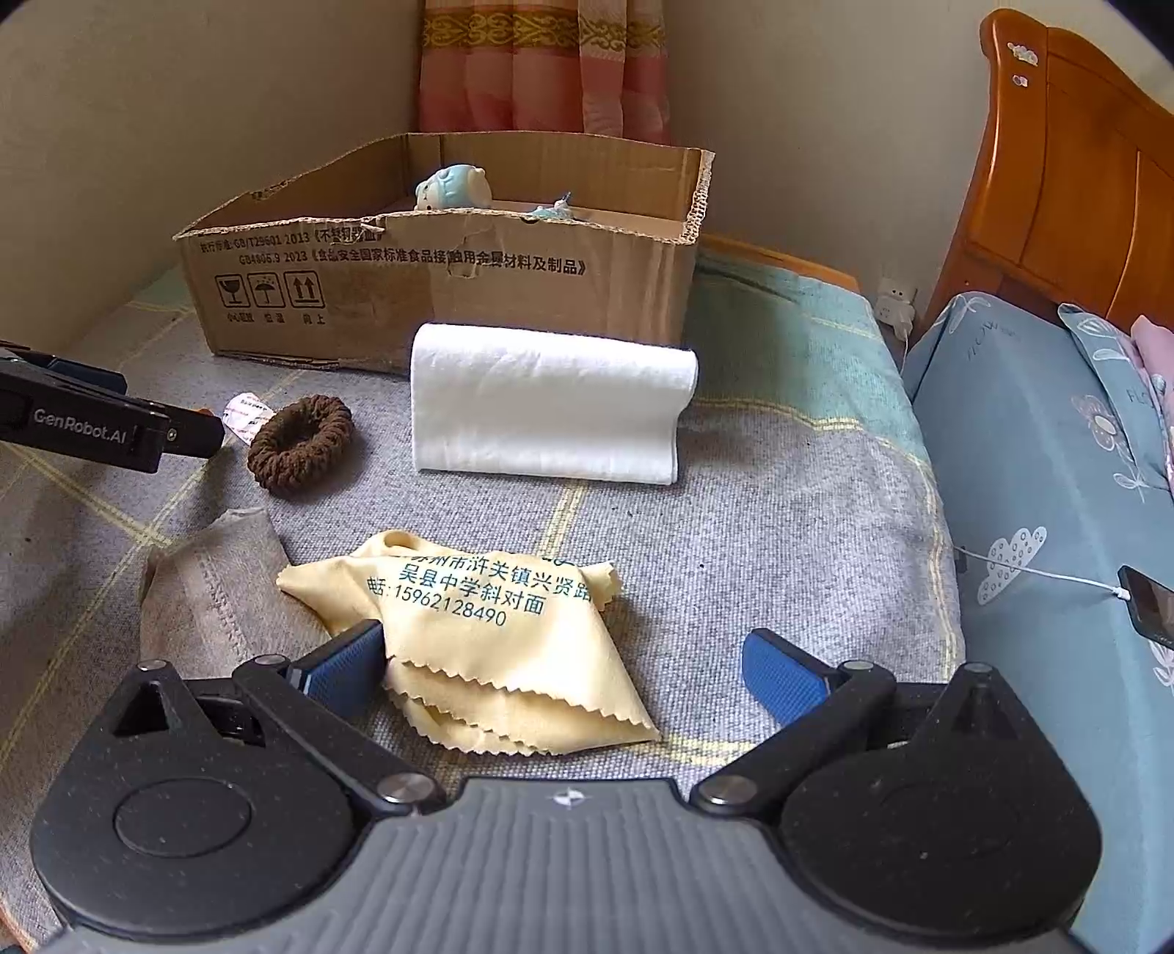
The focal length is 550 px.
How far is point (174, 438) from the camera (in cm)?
16.2
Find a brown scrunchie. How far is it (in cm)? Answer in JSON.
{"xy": [291, 459], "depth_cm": 17.8}
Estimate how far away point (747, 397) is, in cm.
23.2
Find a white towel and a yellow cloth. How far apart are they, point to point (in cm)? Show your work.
White towel: pixel (499, 398), depth ≈ 18.1 cm
Yellow cloth: pixel (503, 660), depth ≈ 11.6 cm
Gap in the image plane ≈ 7.1 cm
Depth gap = 18.1 − 11.6 = 6.5 cm
Distance = √(gap in the image plane² + depth gap²) = √(7.1² + 6.5²) = 9.6 cm
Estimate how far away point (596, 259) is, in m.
0.174
